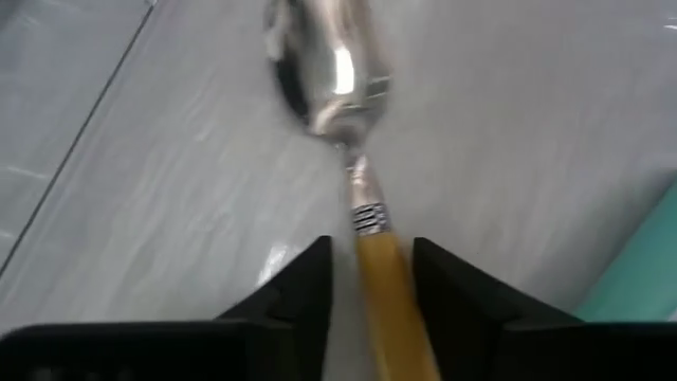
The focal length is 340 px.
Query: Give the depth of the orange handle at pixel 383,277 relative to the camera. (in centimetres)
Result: 9.5 cm.
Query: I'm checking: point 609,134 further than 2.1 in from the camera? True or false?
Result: True.
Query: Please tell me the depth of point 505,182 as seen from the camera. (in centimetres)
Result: 9.9 cm.
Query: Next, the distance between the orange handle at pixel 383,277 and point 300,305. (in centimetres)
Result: 3.7 cm.
